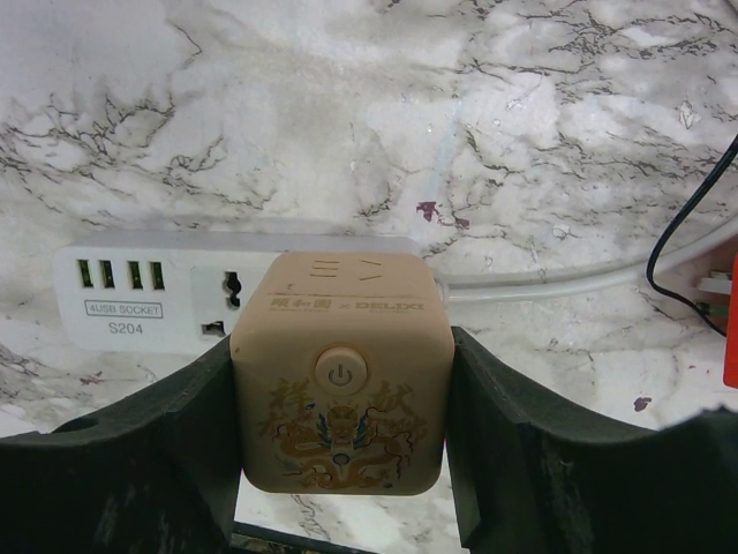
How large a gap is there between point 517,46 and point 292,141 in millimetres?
102

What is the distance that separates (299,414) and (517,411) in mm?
57

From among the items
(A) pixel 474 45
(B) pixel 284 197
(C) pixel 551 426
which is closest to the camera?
(C) pixel 551 426

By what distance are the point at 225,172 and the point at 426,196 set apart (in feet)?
0.30

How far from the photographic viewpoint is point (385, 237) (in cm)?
21.0

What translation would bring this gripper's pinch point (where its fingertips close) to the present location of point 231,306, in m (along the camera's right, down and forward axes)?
(-0.058, -0.008, 0.055)

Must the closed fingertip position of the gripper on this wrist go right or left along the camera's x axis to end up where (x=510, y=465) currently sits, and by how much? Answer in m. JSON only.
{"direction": "right", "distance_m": 0.027}

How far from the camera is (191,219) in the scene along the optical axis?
21.2 centimetres

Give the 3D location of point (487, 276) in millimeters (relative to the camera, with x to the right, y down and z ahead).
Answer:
(55, -2, 215)

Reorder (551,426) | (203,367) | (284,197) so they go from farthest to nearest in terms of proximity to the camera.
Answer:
(284,197) → (203,367) → (551,426)

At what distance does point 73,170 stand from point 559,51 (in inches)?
8.69

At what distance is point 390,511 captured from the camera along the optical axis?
0.864 feet

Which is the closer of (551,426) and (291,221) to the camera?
(551,426)

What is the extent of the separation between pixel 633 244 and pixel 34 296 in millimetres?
295

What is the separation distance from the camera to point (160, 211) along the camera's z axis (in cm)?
21.1

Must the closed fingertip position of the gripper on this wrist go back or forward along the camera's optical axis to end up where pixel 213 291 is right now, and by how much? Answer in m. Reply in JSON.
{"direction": "forward", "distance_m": 0.054}

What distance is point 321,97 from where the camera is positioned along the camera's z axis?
7.60 inches

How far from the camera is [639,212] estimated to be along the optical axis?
0.20 meters

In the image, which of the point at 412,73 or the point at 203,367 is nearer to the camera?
the point at 203,367

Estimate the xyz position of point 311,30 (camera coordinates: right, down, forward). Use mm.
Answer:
(-25, -103, 185)

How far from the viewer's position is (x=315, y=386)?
0.368ft

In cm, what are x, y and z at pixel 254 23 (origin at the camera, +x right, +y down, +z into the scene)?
(-4.9, -10.6, 18.5)

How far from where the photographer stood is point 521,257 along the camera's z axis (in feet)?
0.69

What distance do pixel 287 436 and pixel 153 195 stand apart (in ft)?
0.48

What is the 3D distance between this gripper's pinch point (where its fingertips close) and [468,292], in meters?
0.09

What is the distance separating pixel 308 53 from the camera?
18.8 cm

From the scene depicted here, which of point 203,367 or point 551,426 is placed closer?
point 551,426
